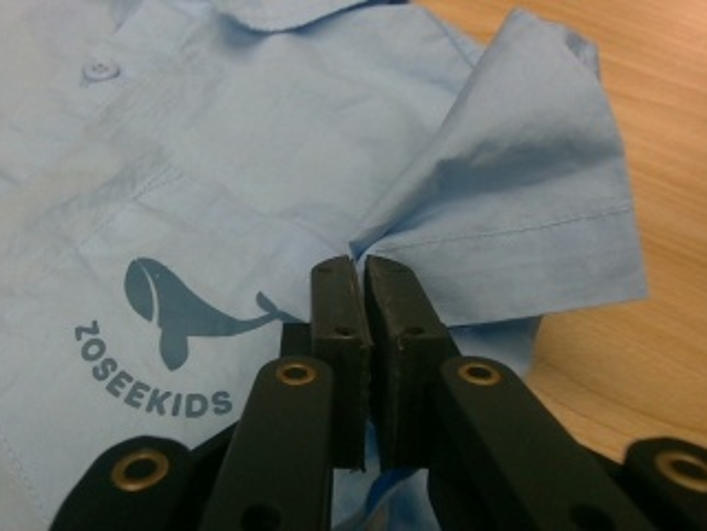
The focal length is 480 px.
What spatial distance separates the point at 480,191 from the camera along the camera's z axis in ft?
0.389

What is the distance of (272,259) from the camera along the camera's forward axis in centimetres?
13.8

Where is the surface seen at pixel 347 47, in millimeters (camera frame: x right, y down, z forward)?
(-3, -89, 195)

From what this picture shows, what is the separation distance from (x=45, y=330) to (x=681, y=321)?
0.184 meters

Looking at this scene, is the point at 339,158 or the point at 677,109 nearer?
the point at 339,158

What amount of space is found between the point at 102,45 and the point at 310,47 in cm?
8.2

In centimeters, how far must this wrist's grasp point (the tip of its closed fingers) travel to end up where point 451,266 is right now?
2.4

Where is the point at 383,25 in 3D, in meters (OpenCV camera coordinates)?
(0.012, -0.101, 0.203)

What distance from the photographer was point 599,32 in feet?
0.711

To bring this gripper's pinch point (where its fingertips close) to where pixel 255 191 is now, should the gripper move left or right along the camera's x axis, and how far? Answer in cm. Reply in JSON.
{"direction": "left", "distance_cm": 3.3}

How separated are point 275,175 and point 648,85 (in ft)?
0.521

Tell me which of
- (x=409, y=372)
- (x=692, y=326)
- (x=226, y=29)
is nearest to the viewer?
(x=409, y=372)

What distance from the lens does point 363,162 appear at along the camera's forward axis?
0.171 metres

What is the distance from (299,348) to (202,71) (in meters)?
0.141

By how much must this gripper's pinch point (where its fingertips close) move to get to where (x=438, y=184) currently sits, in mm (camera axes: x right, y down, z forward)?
(20, -26, 4)

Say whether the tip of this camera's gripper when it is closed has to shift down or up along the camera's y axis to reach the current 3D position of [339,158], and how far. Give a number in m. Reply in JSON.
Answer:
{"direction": "up", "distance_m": 0.044}

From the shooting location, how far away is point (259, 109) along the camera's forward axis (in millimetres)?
176

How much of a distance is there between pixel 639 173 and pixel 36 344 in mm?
202

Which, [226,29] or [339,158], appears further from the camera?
[226,29]

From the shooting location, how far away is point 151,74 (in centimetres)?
17.7

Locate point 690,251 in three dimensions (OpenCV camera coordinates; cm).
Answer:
(11.3, -0.5, 17.1)

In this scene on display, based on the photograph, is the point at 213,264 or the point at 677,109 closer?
the point at 213,264

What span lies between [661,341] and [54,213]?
0.193 metres

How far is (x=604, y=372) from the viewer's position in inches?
5.83

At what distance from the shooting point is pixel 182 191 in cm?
15.5

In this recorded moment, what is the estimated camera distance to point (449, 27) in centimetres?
20.6

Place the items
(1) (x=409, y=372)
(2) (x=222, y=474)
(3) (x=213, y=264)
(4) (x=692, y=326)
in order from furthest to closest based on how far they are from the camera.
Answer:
(4) (x=692, y=326)
(3) (x=213, y=264)
(1) (x=409, y=372)
(2) (x=222, y=474)
